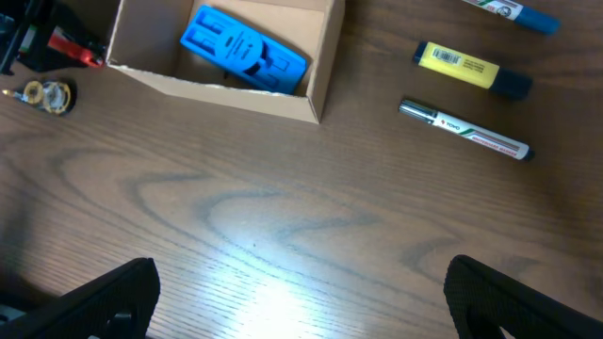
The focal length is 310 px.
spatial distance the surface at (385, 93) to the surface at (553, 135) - 174 mm.
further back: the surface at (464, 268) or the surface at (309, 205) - The surface at (309, 205).
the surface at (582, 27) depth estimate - 312 mm.
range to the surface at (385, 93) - 335 mm.
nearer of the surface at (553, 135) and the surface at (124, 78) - The surface at (553, 135).
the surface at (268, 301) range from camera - 336 mm.
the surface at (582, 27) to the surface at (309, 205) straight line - 337 mm.
